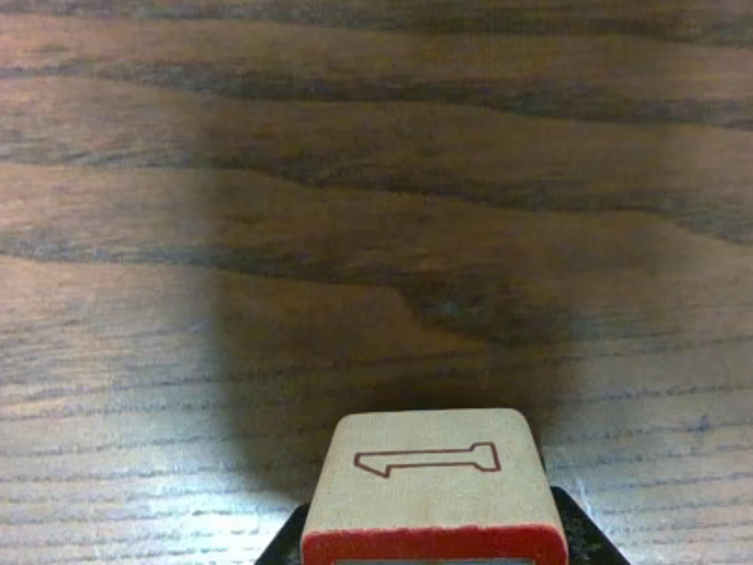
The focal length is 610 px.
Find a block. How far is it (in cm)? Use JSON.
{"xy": [431, 537], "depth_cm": 6.8}
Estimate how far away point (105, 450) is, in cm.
10.1
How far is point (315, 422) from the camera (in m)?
0.10
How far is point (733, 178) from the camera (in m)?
0.09
